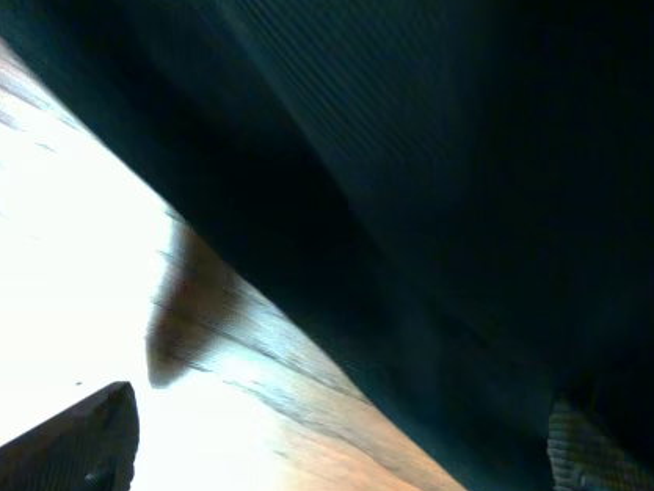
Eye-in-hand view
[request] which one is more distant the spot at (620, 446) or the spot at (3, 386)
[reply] That's the spot at (3, 386).
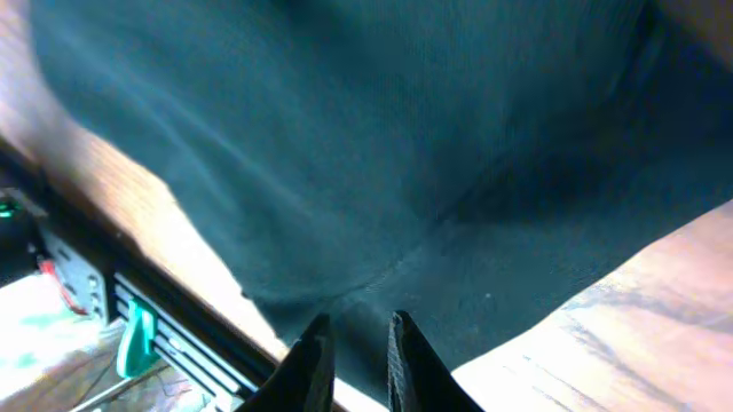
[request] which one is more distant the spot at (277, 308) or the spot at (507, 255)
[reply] That's the spot at (277, 308).
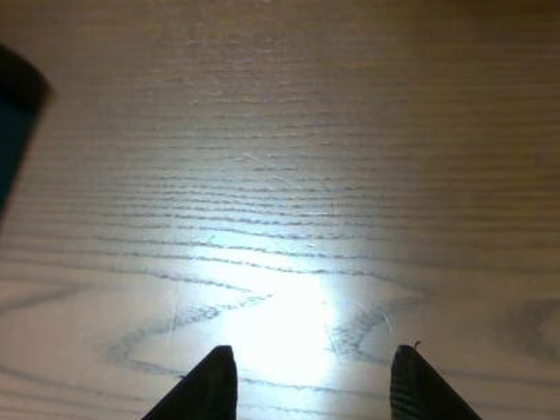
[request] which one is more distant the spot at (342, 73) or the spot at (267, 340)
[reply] That's the spot at (267, 340).
